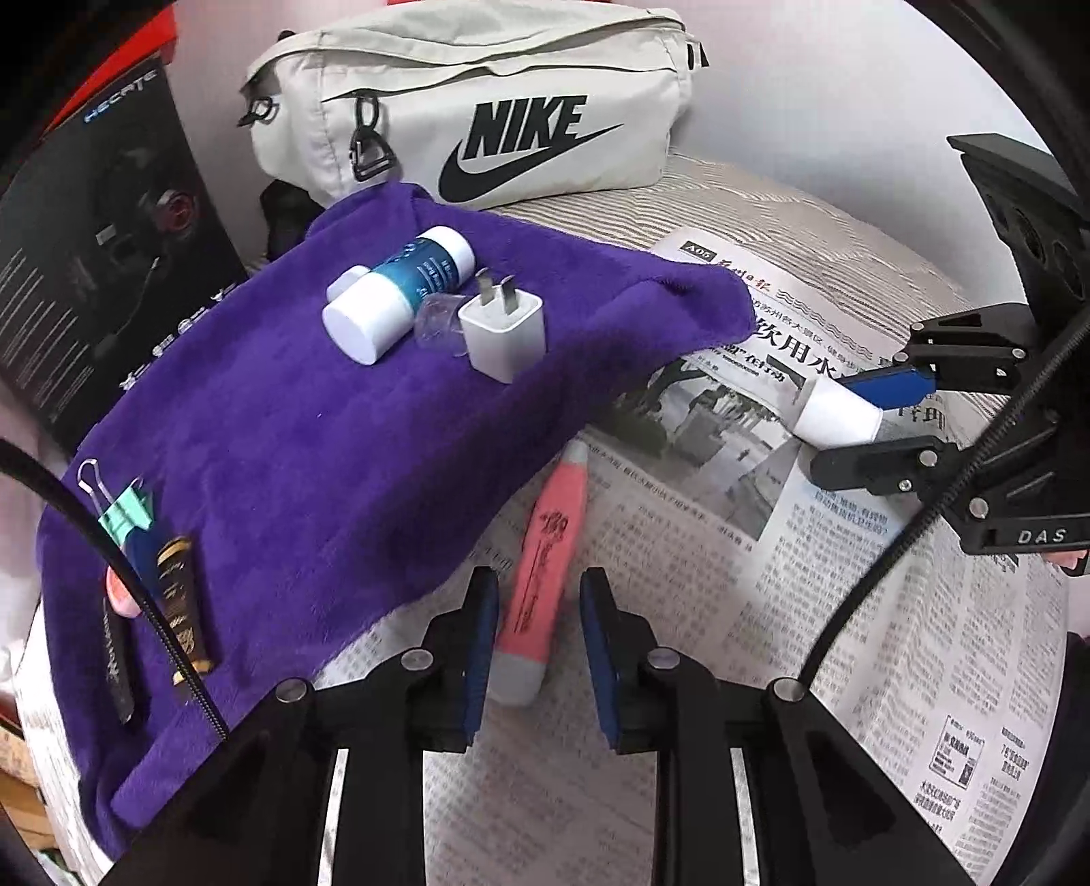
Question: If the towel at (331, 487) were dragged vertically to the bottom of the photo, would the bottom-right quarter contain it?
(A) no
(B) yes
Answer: (A)

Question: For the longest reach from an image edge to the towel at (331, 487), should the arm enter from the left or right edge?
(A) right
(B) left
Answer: (A)

